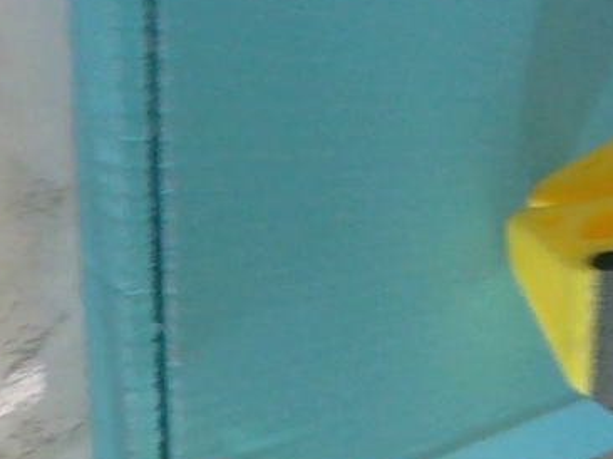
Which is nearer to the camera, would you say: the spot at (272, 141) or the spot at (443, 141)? The spot at (272, 141)
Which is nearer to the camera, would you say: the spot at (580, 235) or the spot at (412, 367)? The spot at (580, 235)
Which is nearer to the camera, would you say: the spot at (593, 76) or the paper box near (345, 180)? The paper box near (345, 180)
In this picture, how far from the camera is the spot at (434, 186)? Approx. 15.4cm
